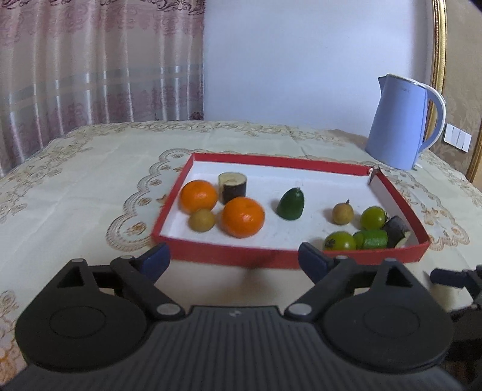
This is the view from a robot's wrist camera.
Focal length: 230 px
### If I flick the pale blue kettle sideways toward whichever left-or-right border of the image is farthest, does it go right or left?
left

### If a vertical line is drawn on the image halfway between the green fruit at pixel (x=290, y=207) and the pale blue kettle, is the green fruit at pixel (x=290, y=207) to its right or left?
left

